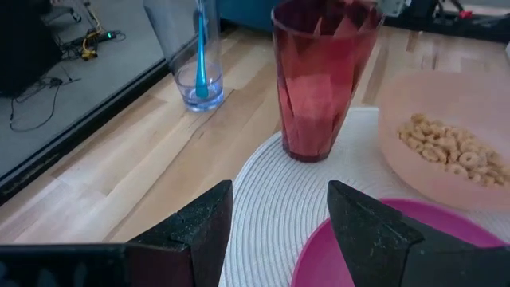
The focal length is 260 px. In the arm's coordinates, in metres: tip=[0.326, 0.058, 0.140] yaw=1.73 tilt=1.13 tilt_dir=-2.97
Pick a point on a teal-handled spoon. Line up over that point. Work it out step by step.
Teal-handled spoon: pixel (200, 55)
Going straight down, the gripper lands: below the picture
Gap right in the picture ≈ -0.083 m
Gap up in the picture ≈ 0.241 m
Picture right, in the arm's axes = (cos(yaw), sin(yaw)) = (cos(1.73), sin(1.73)) = (-0.159, 0.987)
Picture up, in the arm's axes = (-sin(yaw), cos(yaw)) = (-0.987, -0.159)
Move = gap right · picture right + gap up · picture up = -0.083 · (-0.159, 0.987) + 0.241 · (-0.987, -0.159) = (-0.225, -0.120) m
Target = tip + move = (0.326, 0.058) + (-0.225, -0.120) = (0.101, -0.062) m
Distance to move = √((-0.225)² + (-0.120)²) = 0.255 m
Lined up before moving (within 0.02 m)? 0.255 ≥ 0.02, so no
